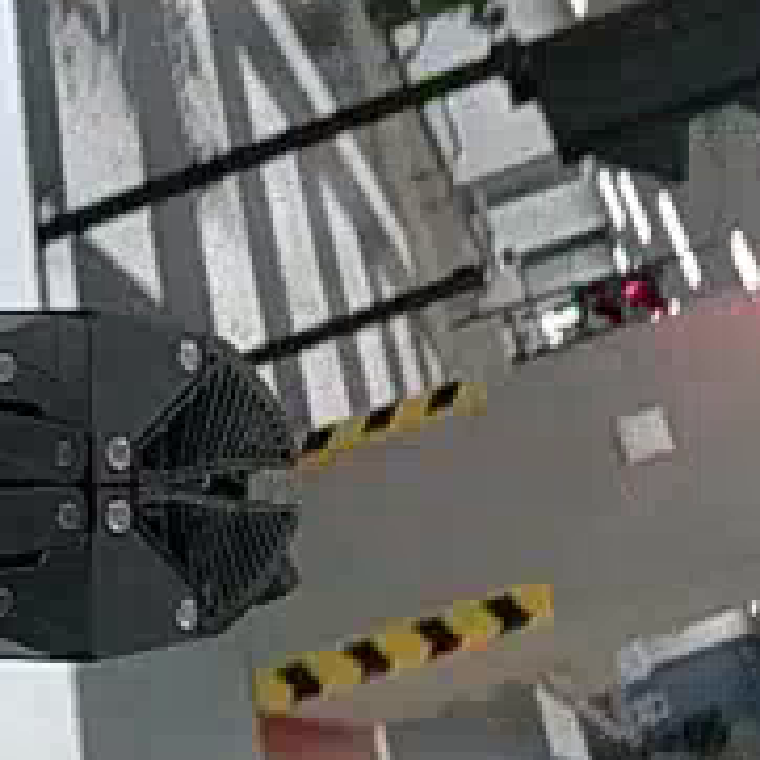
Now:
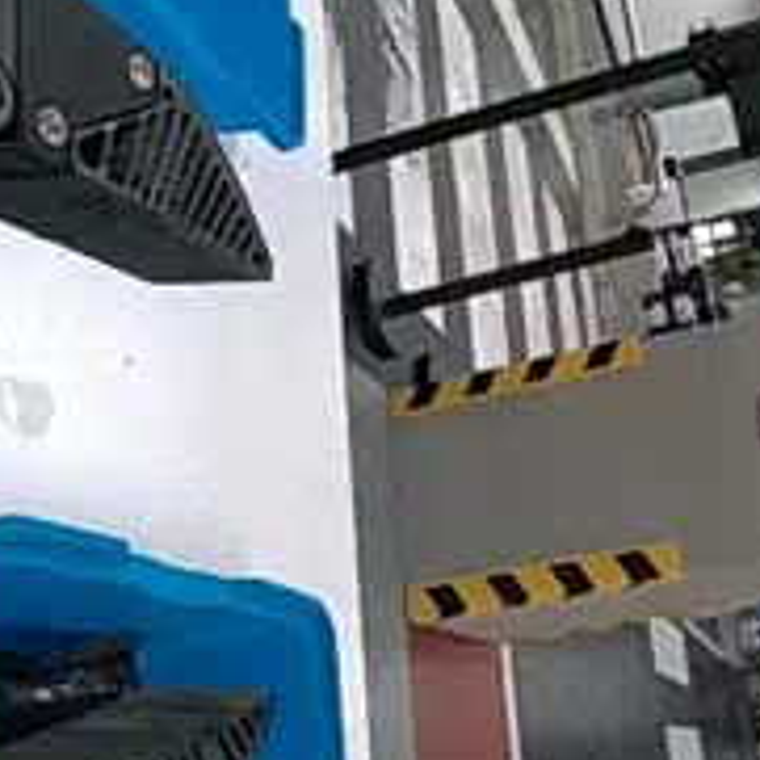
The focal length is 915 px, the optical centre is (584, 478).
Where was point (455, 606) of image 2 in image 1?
[311, 686]
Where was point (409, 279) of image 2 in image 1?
[233, 349]
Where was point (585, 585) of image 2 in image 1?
[452, 639]
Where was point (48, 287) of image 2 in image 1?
out of view
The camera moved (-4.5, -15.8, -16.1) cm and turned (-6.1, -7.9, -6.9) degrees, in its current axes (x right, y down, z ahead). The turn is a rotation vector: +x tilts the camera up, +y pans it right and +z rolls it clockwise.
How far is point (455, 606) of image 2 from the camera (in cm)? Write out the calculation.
Match in image 1: (311, 686)
Lens distortion: small
Without the rotation = (311, 686) rotated by (6.1, 7.9, 6.9) degrees = (431, 556)
Parallax in y = 556 - 606 = -50 px
Pixels from centre = 556 - 478 = 78 px
Depth = (focal length · move down - pixels from centre · move ahead) / parallax = (915 · (-15.8) - 78 · (-16.1)) / (-50) = (-14457 - (-1255.8)) / (-50) = -13201.2 / (-50) = 264.0 cm
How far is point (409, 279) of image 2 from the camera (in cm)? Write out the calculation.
Match in image 1: (233, 349)
Lens distortion: small
Without the rotation = (233, 349) rotated by (6.1, 7.9, 6.9) degrees = (388, 222)
Parallax in y = 222 - 279 = -57 px
Pixels from centre = 222 - 478 = -256 px
Depth = (focal length · move down - pixels from centre · move ahead) / parallax = (915 · (-15.8) - (-256) · (-16.1)) / (-57) = (-14457 - 4121.6) / (-57) = -18578.6 / (-57) = 325.9 cm
